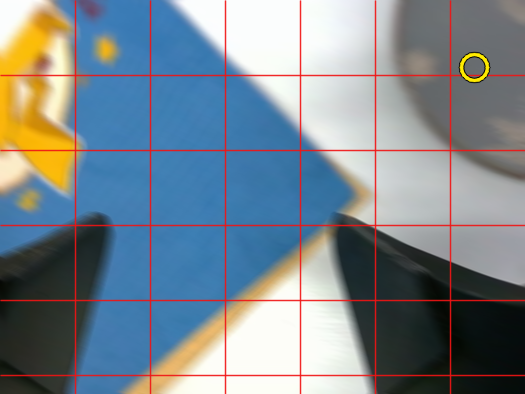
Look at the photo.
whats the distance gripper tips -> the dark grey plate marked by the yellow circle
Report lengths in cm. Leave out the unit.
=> 22.9
